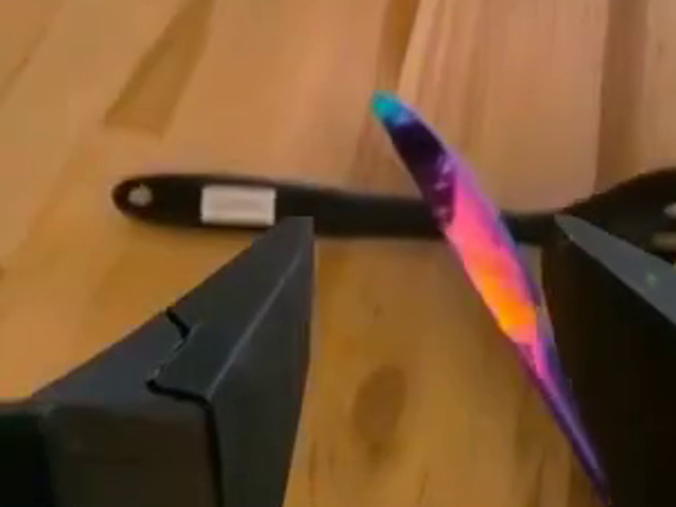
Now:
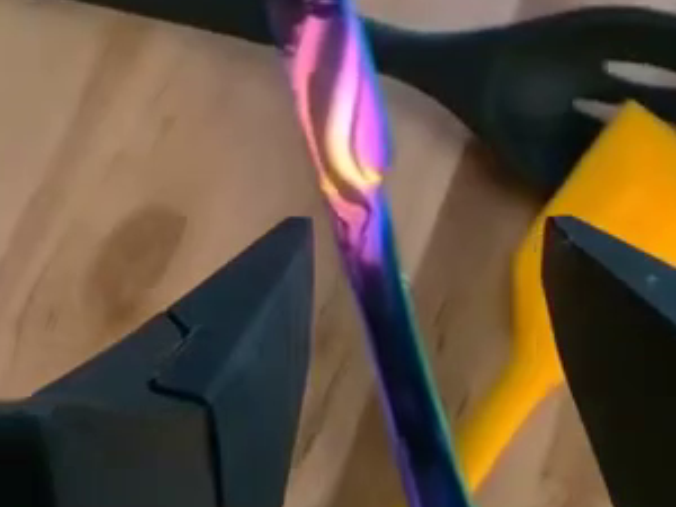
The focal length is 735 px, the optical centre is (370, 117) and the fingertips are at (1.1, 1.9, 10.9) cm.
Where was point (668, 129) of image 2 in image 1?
out of view
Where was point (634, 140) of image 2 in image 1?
out of view
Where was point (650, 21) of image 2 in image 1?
out of view
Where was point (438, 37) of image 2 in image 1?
[547, 212]
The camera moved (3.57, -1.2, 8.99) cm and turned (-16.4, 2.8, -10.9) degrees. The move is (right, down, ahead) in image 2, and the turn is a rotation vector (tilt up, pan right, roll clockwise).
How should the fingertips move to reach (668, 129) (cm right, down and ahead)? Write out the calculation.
Same point in image 1: out of view, so can't triangulate
Depth ≈ 18.4 cm
Right of the camera = (x − centre x) × depth / focal length = (668 − 370) × 18.4 / 735 = 7.5 cm
Down from the camera = (y − centre y) × depth / focal length = (129 − 117) × 18.4 / 735 = 0.3 cm
Offset = (right, down, depth) − fingertips = (7.5, 0.3, 18.4) − (1.1, 1.9, 10.9) = (6.4, -1.6, 7.5) cm
Is that point where the fingertips would close? no
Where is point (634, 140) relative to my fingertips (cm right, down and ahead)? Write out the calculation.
Same point in image 1: out of view, so can't triangulate
Depth ≈ 18.2 cm
Right of the camera = (x − centre x) × depth / focal length = (634 − 370) × 18.2 / 735 = 6.5 cm
Down from the camera = (y − centre y) × depth / focal length = (140 − 117) × 18.2 / 735 = 0.6 cm
Offset = (right, down, depth) − fingertips = (6.5, 0.6, 18.2) − (1.1, 1.9, 10.9) = (5.4, -1.3, 7.3) cm
Is that point where the fingertips would close? no
